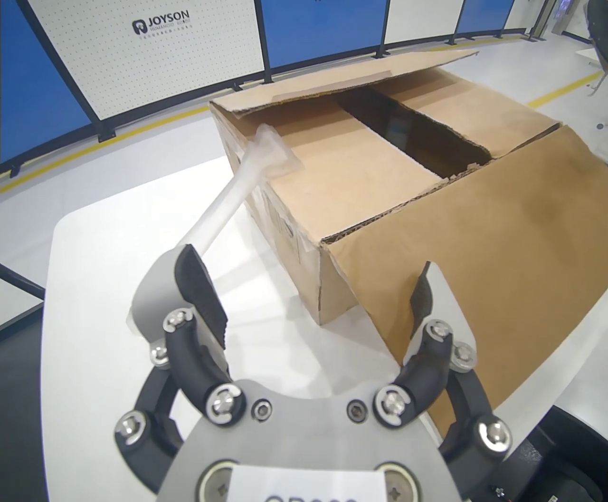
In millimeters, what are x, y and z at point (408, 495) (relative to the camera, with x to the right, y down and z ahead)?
(22, 52, 44)

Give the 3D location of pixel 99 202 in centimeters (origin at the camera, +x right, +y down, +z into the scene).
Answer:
(-38.3, -9.0, 39.8)

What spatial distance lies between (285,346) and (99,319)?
0.246 m

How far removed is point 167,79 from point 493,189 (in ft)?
7.956

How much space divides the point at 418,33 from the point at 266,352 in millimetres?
3822

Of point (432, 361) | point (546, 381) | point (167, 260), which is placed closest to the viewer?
point (432, 361)

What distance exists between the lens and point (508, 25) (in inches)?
113.19

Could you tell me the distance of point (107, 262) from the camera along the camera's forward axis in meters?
0.326

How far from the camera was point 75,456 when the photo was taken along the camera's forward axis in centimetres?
19.8

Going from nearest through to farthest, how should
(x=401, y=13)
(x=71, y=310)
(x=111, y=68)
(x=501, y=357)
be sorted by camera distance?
(x=501, y=357) → (x=71, y=310) → (x=111, y=68) → (x=401, y=13)

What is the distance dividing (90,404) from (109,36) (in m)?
2.289

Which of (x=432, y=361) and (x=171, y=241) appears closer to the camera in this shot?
(x=432, y=361)

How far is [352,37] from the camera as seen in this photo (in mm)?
2228

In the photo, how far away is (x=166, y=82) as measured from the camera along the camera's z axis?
173.7cm

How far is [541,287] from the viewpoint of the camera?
5.07 inches

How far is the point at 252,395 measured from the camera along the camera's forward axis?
0.197 ft

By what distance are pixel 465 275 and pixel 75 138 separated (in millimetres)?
2557

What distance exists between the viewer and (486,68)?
230.9cm

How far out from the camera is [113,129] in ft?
5.695

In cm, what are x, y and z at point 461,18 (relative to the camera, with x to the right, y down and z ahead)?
(197.5, -300.1, 258.5)

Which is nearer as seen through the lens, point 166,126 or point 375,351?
point 375,351

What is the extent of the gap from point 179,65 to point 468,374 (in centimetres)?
248.2

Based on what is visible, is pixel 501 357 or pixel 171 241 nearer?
pixel 501 357
